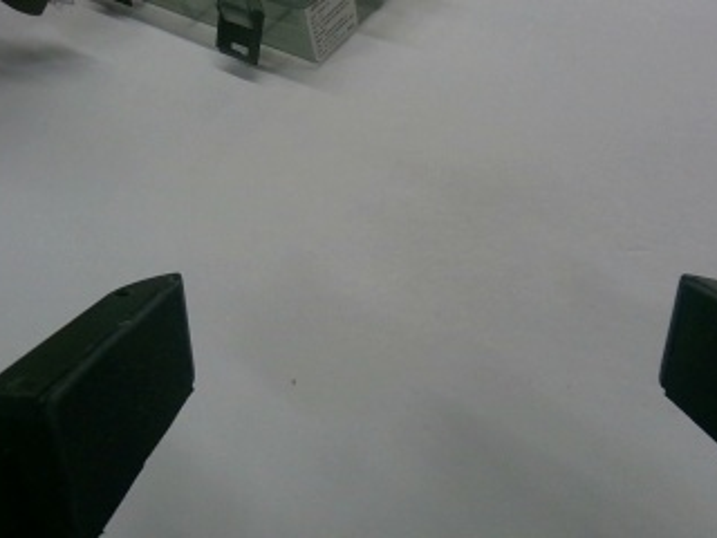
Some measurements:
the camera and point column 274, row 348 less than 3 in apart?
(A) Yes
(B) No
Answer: (B) No
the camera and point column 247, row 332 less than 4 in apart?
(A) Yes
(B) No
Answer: (B) No
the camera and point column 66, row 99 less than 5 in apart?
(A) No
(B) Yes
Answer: (A) No
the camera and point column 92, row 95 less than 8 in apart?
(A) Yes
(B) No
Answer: (B) No
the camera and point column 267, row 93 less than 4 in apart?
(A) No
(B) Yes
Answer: (A) No
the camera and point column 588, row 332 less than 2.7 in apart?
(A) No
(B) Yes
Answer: (A) No
